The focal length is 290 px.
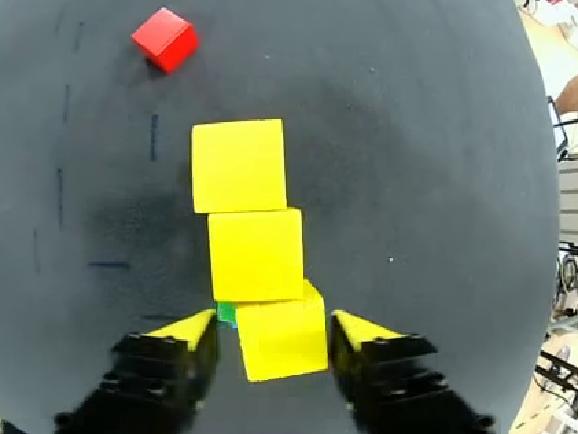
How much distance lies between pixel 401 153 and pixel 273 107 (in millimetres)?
93

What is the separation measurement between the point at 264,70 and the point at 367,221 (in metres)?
0.123

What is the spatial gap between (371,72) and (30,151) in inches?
10.99

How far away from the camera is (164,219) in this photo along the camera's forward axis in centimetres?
17.6

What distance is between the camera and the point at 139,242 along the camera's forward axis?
0.175 meters

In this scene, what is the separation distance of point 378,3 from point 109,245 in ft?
0.927

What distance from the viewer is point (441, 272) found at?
193 mm

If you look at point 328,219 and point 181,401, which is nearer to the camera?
point 181,401

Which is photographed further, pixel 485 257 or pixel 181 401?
pixel 485 257

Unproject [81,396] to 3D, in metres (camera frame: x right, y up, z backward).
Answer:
(-0.181, -0.165, -0.171)

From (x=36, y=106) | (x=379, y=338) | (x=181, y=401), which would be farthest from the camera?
(x=36, y=106)

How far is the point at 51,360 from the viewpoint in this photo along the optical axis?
16.8 cm

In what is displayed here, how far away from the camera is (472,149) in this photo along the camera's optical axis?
19.4 cm

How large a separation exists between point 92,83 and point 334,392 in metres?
0.301

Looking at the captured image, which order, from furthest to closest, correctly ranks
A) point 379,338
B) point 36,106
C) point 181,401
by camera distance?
point 36,106 → point 379,338 → point 181,401

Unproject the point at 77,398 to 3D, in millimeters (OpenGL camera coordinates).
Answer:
(-188, -170, -171)

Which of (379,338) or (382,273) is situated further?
(382,273)

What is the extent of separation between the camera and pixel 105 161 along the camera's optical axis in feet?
0.561

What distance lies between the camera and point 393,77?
187mm

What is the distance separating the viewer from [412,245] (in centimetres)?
19.0

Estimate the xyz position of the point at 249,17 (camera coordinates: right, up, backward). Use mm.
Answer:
(-28, 148, -176)

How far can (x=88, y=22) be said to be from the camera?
6.43 inches

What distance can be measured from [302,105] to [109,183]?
144 mm
